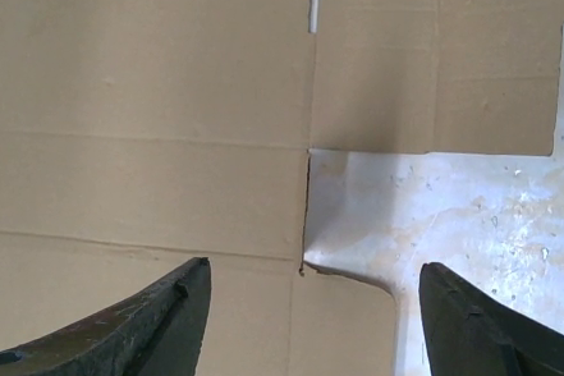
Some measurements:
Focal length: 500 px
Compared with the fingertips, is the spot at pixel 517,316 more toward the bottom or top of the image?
Bottom
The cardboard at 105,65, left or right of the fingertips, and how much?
11.9 centimeters to the left
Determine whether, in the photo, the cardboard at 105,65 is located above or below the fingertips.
Above
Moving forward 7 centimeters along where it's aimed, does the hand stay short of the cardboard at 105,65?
Yes
